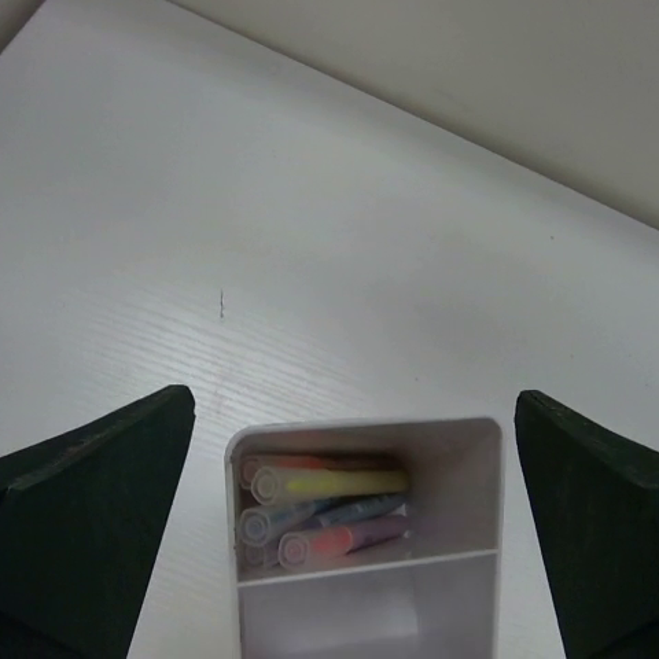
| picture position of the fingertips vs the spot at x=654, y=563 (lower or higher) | higher |
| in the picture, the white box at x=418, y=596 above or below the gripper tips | below |
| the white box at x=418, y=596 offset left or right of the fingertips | right: 31 mm |
